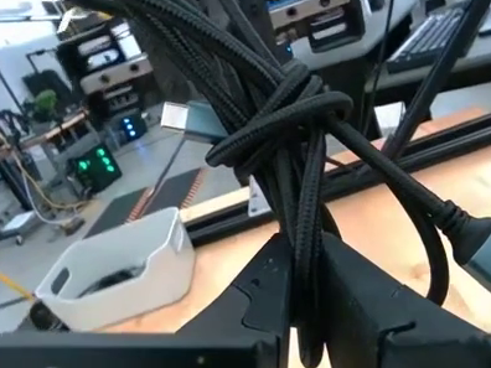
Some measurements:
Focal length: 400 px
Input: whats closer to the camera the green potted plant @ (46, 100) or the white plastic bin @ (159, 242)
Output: white plastic bin
